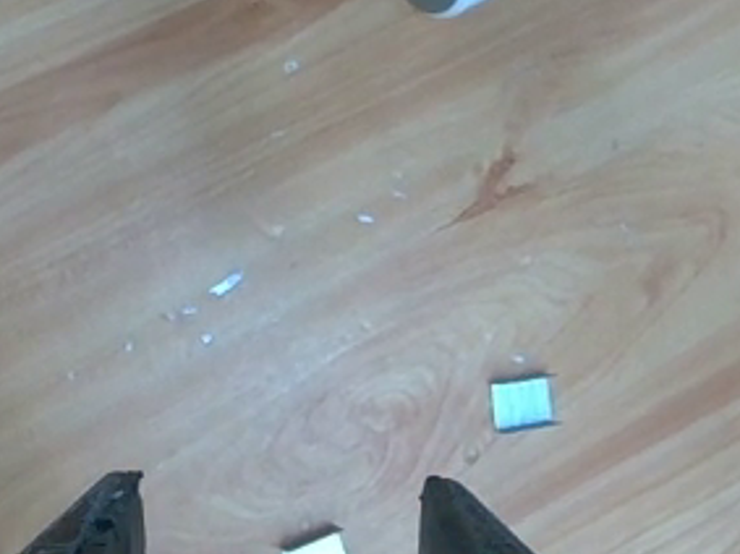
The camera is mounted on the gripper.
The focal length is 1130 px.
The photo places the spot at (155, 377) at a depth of 26 cm.
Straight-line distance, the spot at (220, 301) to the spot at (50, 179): 5 cm.
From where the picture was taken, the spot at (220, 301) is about 26 cm away.
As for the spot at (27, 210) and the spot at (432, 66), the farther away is the spot at (432, 66).
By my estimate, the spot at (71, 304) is 25 cm from the camera.
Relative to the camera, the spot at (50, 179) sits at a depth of 25 cm.
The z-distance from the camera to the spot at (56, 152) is 25 cm.
